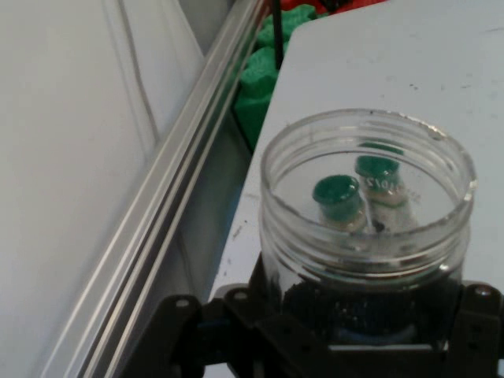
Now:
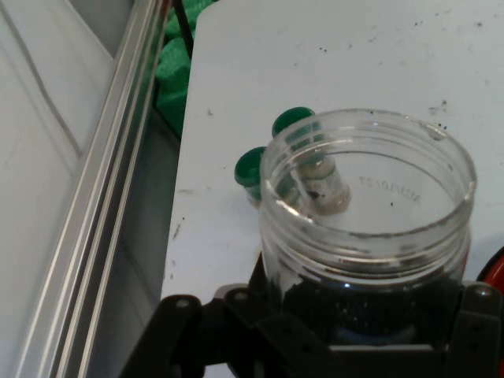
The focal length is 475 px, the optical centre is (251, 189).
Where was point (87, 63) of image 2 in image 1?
[180, 56]
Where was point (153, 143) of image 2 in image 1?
[222, 142]
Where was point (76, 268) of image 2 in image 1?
[137, 246]
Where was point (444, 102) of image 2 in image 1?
out of view
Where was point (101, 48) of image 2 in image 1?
[195, 44]
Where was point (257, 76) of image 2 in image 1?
[342, 99]
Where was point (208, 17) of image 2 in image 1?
[303, 34]
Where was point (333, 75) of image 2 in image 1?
[419, 113]
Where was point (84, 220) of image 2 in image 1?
[151, 202]
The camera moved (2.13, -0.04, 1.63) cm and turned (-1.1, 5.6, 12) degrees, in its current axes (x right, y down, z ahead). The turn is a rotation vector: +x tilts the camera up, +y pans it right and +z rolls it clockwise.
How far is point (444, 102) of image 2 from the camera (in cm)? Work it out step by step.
Same point in image 1: out of view, so can't triangulate
Depth by eye ~ 45.1 cm
